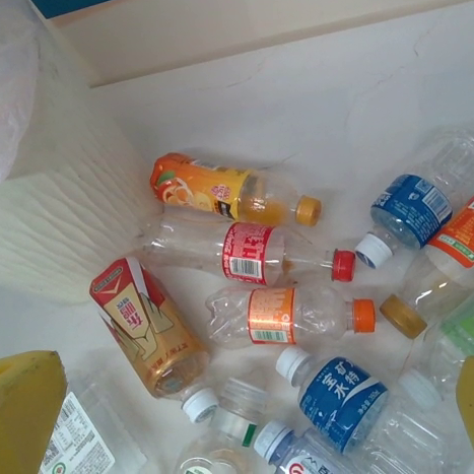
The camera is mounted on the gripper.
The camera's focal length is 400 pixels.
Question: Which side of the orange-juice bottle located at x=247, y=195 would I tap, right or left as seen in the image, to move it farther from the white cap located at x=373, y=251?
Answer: Right.

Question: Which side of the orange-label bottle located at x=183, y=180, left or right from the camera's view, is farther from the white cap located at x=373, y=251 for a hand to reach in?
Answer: Left.

